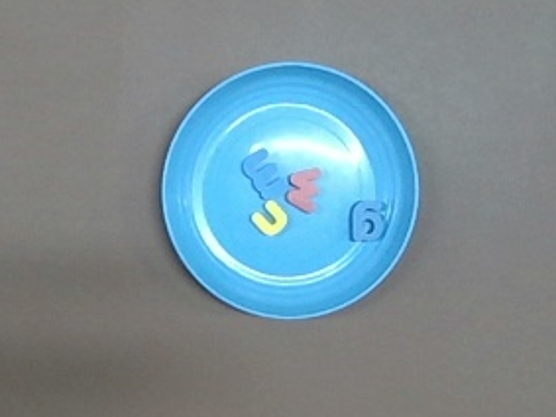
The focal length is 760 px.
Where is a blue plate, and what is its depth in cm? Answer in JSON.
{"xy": [291, 178], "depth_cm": 59.8}
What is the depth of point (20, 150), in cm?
60.4
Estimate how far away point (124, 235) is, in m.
0.61
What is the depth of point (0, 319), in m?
0.62
